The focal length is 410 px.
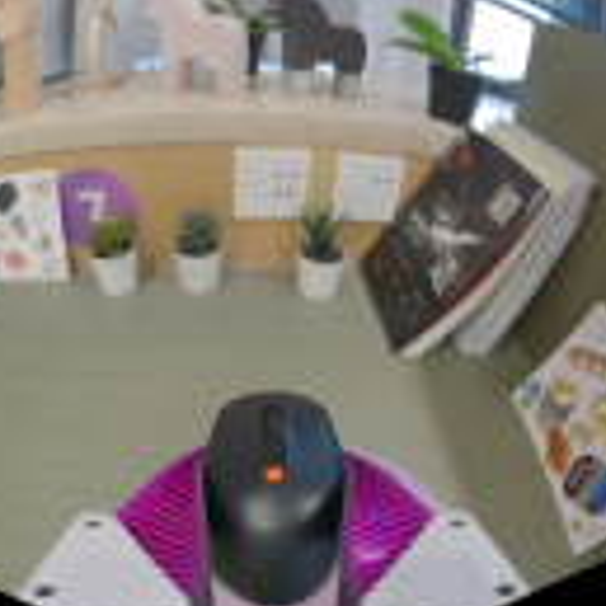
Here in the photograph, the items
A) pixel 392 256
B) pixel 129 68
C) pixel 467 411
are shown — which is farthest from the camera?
pixel 129 68

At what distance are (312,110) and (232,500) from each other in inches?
17.27

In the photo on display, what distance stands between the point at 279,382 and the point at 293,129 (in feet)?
0.918

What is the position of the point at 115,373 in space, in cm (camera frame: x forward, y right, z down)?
(38.9, -19.2, 7.4)

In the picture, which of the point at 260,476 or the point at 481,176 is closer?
the point at 260,476

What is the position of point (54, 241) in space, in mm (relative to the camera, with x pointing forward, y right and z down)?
(459, -321, -79)

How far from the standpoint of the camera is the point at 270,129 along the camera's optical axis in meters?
0.436

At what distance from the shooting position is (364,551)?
0.087 m

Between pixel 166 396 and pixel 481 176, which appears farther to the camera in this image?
pixel 481 176

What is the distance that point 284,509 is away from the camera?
110mm

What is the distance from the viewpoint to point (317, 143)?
1.492 feet

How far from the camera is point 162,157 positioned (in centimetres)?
43.6

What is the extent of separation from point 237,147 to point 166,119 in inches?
3.46

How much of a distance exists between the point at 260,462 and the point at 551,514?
36.3cm

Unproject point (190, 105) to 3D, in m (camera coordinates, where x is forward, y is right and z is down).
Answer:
(0.423, -0.126, -0.228)

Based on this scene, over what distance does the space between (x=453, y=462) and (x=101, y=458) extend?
0.326 metres

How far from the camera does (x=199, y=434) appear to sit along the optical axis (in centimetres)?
35.3

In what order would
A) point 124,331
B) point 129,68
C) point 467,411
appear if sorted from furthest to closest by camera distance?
1. point 129,68
2. point 124,331
3. point 467,411

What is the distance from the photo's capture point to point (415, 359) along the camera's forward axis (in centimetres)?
45.8

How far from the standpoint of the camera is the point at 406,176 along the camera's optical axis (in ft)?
1.641

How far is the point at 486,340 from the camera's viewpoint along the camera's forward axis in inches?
17.90

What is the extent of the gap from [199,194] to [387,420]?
13.10 inches

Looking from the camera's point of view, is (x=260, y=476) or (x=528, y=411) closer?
(x=260, y=476)
